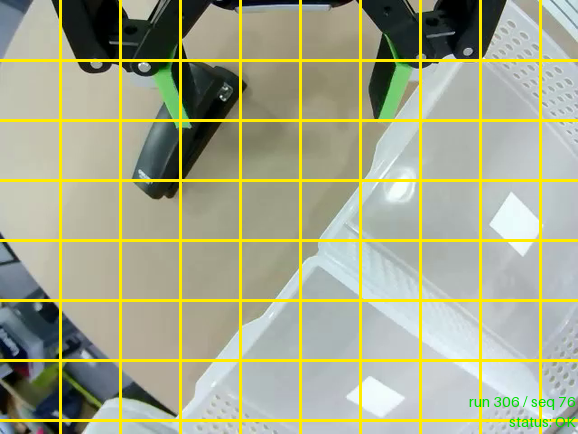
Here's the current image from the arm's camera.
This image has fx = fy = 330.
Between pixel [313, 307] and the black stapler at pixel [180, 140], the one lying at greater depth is pixel [313, 307].
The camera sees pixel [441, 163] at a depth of 23.9 cm.
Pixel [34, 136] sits 29.9 cm from the camera.
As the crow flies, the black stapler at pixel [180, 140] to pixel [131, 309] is 19.4 cm.
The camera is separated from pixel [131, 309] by 30.7 cm.
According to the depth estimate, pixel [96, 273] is 30.8 cm from the camera.
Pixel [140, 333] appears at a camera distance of 31.0 cm.
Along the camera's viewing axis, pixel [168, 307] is 29.9 cm out.
